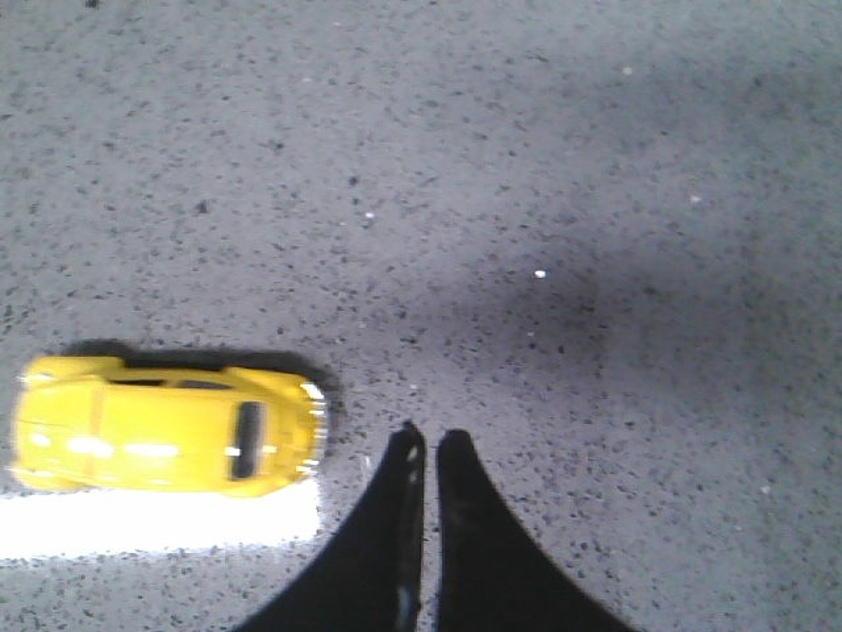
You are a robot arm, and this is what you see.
[request] Estimate the camera's range to the yellow beetle located at column 232, row 431. Reply in plain English.
[reply] 21.1 cm, roughly.
[request] What is the length of the yellow beetle located at column 232, row 431 at its widest or tallest, whichever is longer? Reply in plain English.
[reply] It comes to about 10.3 cm.
[request] How wide do my fingers need to spread to hold the yellow beetle located at column 232, row 431? Reply in plain English.
[reply] It's about 4.1 cm across.
